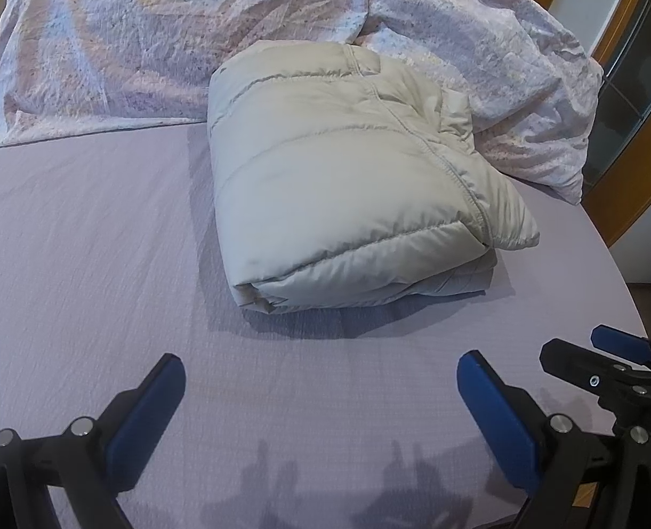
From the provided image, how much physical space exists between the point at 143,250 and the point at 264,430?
19.3 cm

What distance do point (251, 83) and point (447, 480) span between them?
396mm

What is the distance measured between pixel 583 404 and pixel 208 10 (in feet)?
2.275

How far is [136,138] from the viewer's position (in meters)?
0.366

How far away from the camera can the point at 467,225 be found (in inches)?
9.26

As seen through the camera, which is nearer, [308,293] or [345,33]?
[308,293]

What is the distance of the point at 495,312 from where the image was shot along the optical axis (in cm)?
34.0

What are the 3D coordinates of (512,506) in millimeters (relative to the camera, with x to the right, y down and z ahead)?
(174, 223, 205)

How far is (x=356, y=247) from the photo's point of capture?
21.0 cm

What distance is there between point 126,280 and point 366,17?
473mm

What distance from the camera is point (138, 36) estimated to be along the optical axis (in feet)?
1.003

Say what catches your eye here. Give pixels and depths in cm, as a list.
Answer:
- crumpled floral duvet (229, 24): 33.3 cm
- lilac bed sheet (58, 248): 24.6 cm
- pale beige puffer jacket (352, 179): 21.8 cm

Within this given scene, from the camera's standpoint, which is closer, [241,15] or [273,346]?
[273,346]

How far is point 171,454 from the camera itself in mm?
184

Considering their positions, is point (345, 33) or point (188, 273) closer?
point (188, 273)

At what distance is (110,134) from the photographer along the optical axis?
36.0cm

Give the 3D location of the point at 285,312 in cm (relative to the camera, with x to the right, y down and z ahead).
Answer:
(-3.3, 3.9, 26.5)

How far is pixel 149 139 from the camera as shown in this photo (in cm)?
36.8
